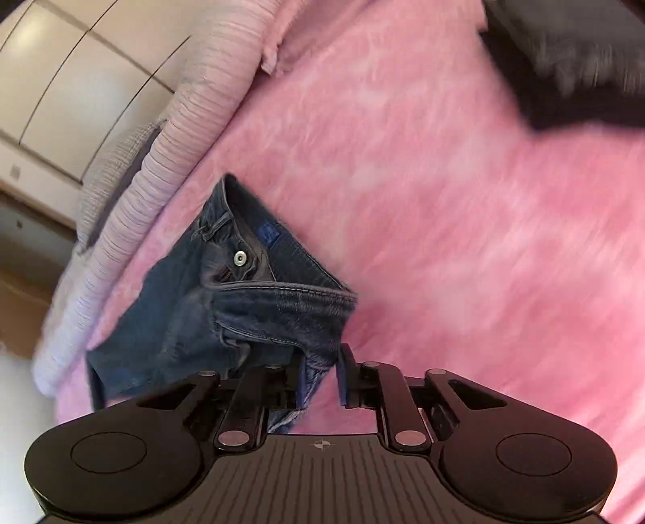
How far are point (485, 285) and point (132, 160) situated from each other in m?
0.79

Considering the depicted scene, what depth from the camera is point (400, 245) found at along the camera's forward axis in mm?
234

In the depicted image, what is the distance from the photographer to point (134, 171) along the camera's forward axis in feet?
1.98

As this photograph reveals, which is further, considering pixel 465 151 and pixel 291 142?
pixel 291 142

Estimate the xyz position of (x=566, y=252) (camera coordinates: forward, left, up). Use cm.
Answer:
(14.7, -16.5, 1.9)

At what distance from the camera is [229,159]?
1.557 ft

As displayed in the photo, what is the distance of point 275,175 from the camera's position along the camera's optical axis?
37.4 cm

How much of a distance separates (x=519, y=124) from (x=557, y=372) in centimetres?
20.5

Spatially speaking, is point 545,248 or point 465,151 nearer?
point 545,248

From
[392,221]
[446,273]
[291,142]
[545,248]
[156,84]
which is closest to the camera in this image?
[545,248]

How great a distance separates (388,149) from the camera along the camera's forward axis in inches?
10.88

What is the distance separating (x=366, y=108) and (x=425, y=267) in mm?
225

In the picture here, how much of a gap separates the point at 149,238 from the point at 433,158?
59.7cm

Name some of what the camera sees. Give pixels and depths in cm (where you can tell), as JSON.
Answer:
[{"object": "pink blanket", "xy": [443, 201], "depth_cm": 22.1}, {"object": "dark garment", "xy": [584, 60]}]

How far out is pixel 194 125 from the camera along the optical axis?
0.51m

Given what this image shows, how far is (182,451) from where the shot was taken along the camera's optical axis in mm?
50

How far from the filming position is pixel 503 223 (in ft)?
0.60

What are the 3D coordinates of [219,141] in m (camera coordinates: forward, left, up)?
(0.536, 0.197, 0.283)
